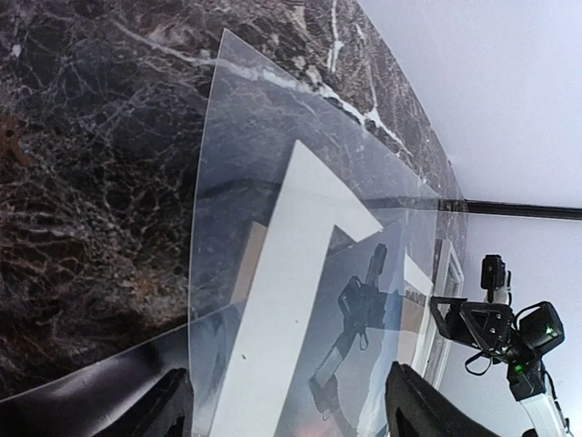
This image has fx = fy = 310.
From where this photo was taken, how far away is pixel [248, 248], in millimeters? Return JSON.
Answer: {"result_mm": 129}
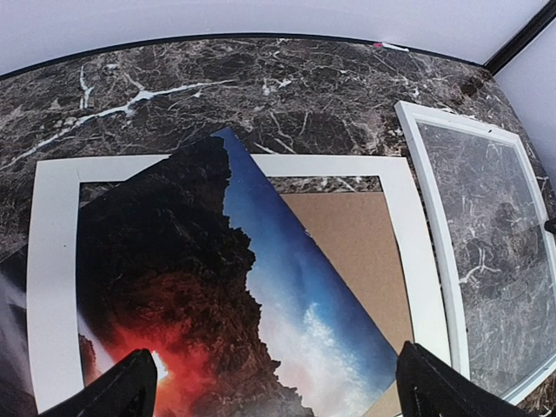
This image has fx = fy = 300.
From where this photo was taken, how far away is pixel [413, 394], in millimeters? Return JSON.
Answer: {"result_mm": 78}
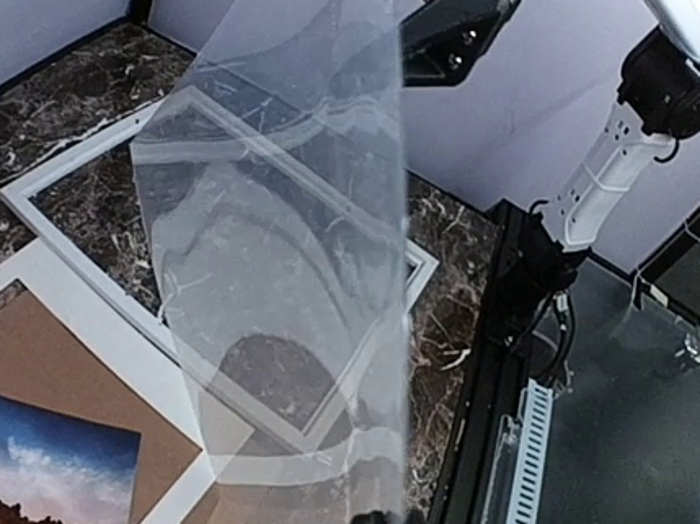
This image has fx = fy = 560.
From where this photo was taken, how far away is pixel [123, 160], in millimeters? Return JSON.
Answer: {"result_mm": 649}
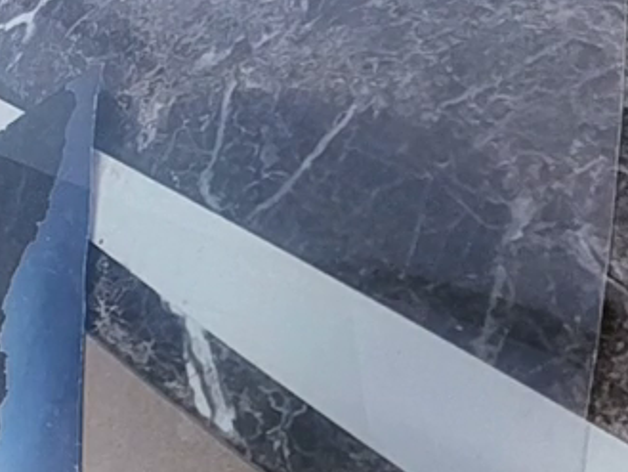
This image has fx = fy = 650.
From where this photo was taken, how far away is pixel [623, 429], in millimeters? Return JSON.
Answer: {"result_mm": 94}
